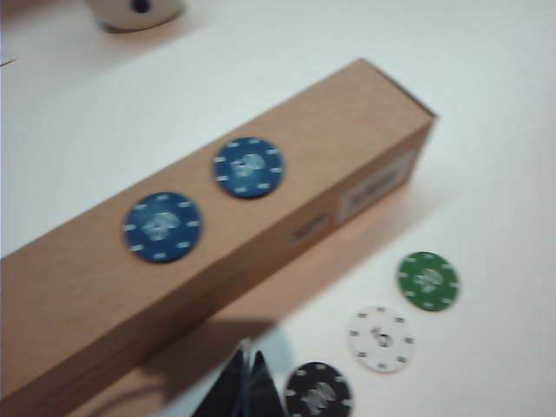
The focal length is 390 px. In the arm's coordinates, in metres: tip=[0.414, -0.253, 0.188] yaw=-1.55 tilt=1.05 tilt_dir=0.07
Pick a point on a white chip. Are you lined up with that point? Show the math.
White chip: at (380, 337)
Spot straight below the gripper: (285, 413)
Gap right in the picture ≈ 0.057 m
Gap up in the picture ≈ 0.042 m
Picture right, in the arm's axes = (cos(yaw), sin(yaw)) = (cos(-1.55), sin(-1.55)) = (0.021, -1.000)
Picture up, in the arm's axes = (-sin(yaw), cos(yaw)) = (1.000, 0.021)
Move = gap right × picture right + gap up × picture up = 0.057 × (0.021, -1.000) + 0.042 × (1.000, 0.021) = (0.043, -0.056) m
Goal = tip + move = (0.414, -0.253) + (0.043, -0.056) = (0.457, -0.309) m
Distance to move = √(0.043² + (-0.056)²) = 0.071 m
Lined up (within 0.02 m)? 0.071 ≥ 0.02, so no
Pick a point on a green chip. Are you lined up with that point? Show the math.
Green chip: at (427, 279)
Spot straight below the gripper: (285, 413)
Gap right in the picture ≈ 0.091 m
Gap up in the picture ≈ 0.079 m
Picture right, in the arm's axes = (cos(yaw), sin(yaw)) = (cos(-1.55), sin(-1.55)) = (0.021, -1.000)
Picture up, in the arm's axes = (-sin(yaw), cos(yaw)) = (1.000, 0.021)
Move = gap right × picture right + gap up × picture up = 0.091 × (0.021, -1.000) + 0.079 × (1.000, 0.021) = (0.081, -0.089) m
Goal = tip + move = (0.414, -0.253) + (0.081, -0.089) = (0.495, -0.342) m
Distance to move = √(0.081² + (-0.089)²) = 0.120 m
Lined up (within 0.02 m)? 0.120 ≥ 0.02, so no
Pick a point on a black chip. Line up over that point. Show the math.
Black chip: at (320, 388)
Spot straight below the gripper: (285, 413)
Gap right in the picture ≈ 0.020 m
Gap up in the picture ≈ 0.013 m
Picture right, in the arm's axes = (cos(yaw), sin(yaw)) = (cos(-1.55), sin(-1.55)) = (0.021, -1.000)
Picture up, in the arm's axes = (-sin(yaw), cos(yaw)) = (1.000, 0.021)
Move = gap right × picture right + gap up × picture up = 0.020 × (0.021, -1.000) + 0.013 × (1.000, 0.021) = (0.013, -0.020) m
Goal = tip + move = (0.414, -0.253) + (0.013, -0.020) = (0.427, -0.273) m
Distance to move = √(0.013² + (-0.020)²) = 0.024 m
Lined up already (within 0.02 m)? 0.024 ≥ 0.02, so no
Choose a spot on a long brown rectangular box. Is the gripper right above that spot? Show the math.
Long brown rectangular box: at (340, 114)
Spot straight below the gripper: (285, 413)
Gap right in the picture ≈ 0.034 m
Gap up in the picture ≈ 0.152 m
Picture right, in the arm's axes = (cos(yaw), sin(yaw)) = (cos(-1.55), sin(-1.55)) = (0.021, -1.000)
Picture up, in the arm's axes = (-sin(yaw), cos(yaw)) = (1.000, 0.021)
Move = gap right × picture right + gap up × picture up = 0.034 × (0.021, -1.000) + 0.152 × (1.000, 0.021) = (0.153, -0.031) m
Goal = tip + move = (0.414, -0.253) + (0.153, -0.031) = (0.567, -0.284) m
Distance to move = √(0.153² + (-0.031)²) = 0.156 m
Lined up (within 0.02 m)? 0.156 ≥ 0.02, so no
